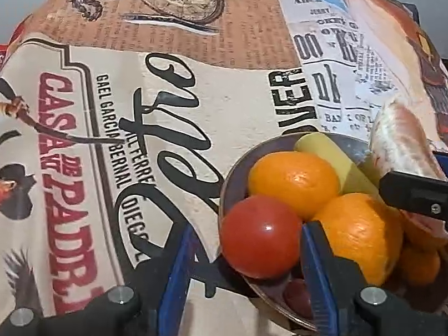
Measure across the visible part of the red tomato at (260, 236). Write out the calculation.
True span ~ 4.7 cm
Edges: (256, 279), (264, 195)
Span in the image = sqrt((264 - 256)**2 + (279 - 195)**2) = 84 px
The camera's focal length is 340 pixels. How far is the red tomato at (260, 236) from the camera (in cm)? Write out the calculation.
Depth = focal length * true span / span in the image = 340 * 4.7 / 84 = 19.0 cm
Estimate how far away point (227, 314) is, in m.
0.190
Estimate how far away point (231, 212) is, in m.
0.187
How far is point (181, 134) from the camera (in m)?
0.300
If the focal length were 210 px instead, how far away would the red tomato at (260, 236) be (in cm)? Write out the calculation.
Depth = focal length * true span / span in the image = 210 * 4.7 / 84 = 11.8 cm
